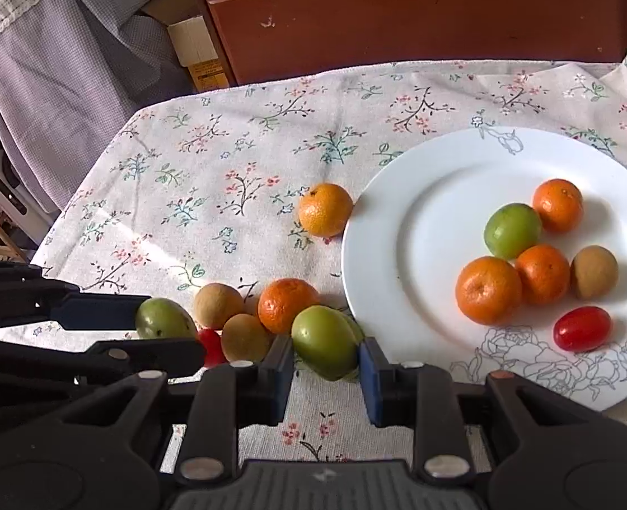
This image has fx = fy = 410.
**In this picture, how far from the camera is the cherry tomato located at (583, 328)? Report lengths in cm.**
About 16 cm

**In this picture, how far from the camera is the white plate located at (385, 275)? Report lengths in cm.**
About 22 cm

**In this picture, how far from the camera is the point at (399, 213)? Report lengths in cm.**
About 25 cm

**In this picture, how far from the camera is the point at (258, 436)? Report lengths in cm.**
About 19 cm

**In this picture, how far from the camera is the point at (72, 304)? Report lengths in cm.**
About 17 cm

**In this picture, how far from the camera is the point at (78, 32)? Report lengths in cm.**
About 45 cm

